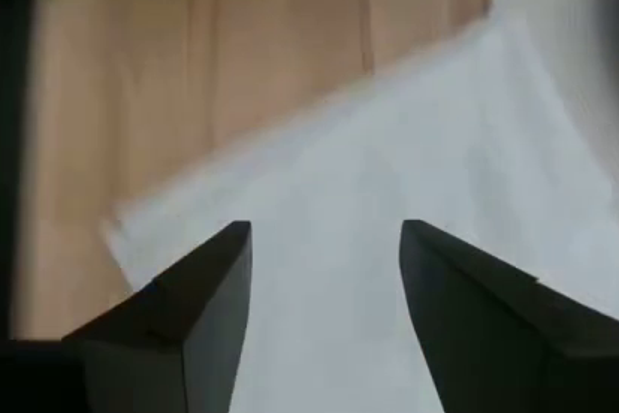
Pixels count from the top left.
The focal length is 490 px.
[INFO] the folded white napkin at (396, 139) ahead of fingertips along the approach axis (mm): 117
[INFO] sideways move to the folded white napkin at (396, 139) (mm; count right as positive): 43
